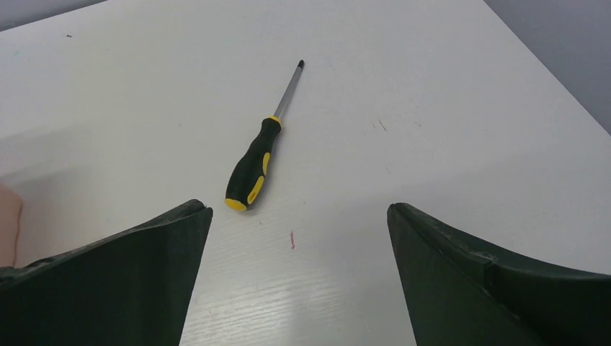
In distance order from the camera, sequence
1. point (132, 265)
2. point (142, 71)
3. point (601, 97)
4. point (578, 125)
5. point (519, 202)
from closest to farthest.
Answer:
point (132, 265), point (519, 202), point (578, 125), point (601, 97), point (142, 71)

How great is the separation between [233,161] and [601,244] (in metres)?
0.317

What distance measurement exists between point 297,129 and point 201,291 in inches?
7.06

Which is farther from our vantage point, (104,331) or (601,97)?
(601,97)

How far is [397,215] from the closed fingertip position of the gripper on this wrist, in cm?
4.6

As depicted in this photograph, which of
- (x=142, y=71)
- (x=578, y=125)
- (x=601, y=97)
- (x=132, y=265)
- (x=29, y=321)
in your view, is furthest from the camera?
(x=142, y=71)

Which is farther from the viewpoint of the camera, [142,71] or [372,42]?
[142,71]

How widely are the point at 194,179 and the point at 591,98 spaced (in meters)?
0.417

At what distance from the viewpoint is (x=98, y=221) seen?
0.306m

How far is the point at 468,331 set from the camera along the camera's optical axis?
79 mm

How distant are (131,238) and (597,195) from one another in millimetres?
335

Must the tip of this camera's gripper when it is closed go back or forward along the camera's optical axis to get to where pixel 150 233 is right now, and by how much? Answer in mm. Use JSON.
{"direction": "back", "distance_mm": 49}

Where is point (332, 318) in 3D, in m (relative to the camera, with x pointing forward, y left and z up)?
(0.236, -0.022, -0.112)

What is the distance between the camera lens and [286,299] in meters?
0.247

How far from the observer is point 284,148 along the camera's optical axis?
0.318 metres

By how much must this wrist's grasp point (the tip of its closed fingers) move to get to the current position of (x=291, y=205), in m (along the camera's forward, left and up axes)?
(0.137, 0.008, -0.012)

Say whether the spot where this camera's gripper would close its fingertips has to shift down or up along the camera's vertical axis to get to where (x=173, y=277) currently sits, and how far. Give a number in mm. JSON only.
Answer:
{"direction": "down", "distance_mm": 20}

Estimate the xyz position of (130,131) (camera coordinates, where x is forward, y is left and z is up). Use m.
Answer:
(0.360, 0.201, 0.047)

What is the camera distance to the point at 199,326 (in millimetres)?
246

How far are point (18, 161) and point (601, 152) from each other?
60.5 centimetres

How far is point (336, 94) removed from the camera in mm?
344

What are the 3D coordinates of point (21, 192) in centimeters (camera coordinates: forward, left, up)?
(33.9, 31.0, -2.3)

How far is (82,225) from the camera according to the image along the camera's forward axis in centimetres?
30.6

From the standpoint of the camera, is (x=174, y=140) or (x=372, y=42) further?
(x=372, y=42)

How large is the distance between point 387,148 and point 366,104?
6.0cm

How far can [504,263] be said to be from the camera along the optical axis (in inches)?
2.99

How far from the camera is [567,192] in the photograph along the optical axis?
25.7 cm
